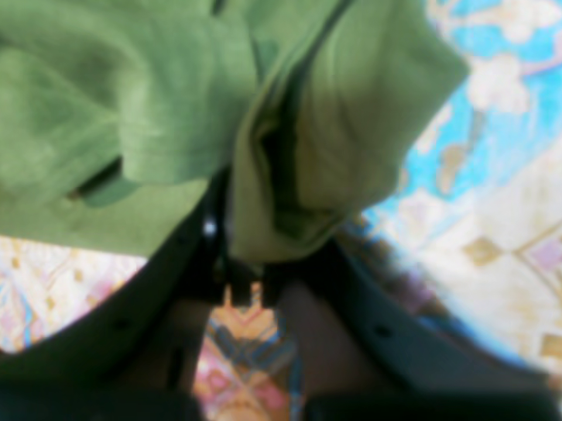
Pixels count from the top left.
How far is pixel x=395, y=163 from where the picture was taken? Round it. ~10 centimetres
Looking at this photo, what's the depth of pixel x=157, y=270? Round it. ~7 centimetres
For this image, determine the depth of pixel x=156, y=152. Round it. ~10 centimetres
What's the camera's distance to pixel x=285, y=111? Round it. ~10 centimetres
Find the distance between pixel x=503, y=130 and the camera. Round it. ~9 centimetres
What's the spatial distance between pixel x=285, y=111 and pixel x=157, y=270? Round it. ~6 centimetres
